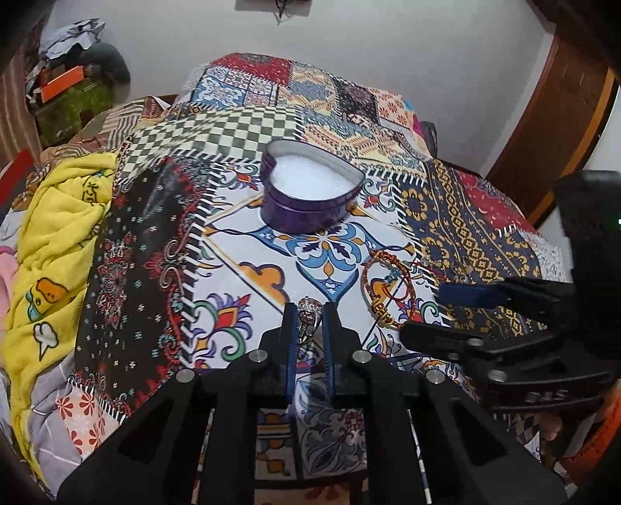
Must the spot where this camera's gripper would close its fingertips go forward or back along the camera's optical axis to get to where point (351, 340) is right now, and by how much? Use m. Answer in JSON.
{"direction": "back", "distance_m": 0.039}

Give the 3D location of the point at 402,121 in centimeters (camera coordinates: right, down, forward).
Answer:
(30.2, -43.0, 67.1)

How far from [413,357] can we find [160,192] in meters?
0.257

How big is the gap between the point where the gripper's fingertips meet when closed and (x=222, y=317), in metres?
0.055

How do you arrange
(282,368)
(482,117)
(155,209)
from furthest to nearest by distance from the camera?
1. (482,117)
2. (155,209)
3. (282,368)

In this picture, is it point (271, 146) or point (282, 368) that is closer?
point (282, 368)

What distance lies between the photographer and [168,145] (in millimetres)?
236

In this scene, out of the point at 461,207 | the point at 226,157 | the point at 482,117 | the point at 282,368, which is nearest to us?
the point at 282,368

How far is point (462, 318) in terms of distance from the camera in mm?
180

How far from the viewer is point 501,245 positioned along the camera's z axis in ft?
0.774

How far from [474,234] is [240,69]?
0.674m

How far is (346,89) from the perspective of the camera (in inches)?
24.60

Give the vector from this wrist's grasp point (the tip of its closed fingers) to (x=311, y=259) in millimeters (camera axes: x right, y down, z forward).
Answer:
(0, -28, 44)

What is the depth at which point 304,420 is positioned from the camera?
0.104m

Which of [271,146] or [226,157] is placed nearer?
[271,146]

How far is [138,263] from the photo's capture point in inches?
6.34

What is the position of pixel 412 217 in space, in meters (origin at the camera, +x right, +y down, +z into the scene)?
(0.117, -0.038, 0.257)

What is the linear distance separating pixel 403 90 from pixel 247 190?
63.27 inches

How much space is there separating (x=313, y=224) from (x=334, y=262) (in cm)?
3.6

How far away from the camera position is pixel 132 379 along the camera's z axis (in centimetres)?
11.7

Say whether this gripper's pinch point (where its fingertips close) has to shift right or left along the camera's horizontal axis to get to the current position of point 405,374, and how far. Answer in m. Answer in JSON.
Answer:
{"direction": "right", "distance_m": 0.033}

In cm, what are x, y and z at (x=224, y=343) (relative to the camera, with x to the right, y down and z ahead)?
(-5.1, 5.4, 12.6)

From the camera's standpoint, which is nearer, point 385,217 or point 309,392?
point 309,392

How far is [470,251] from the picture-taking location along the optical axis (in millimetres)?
250

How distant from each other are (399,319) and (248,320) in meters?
0.109

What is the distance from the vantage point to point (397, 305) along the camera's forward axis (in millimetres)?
173

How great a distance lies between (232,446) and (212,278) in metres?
0.122
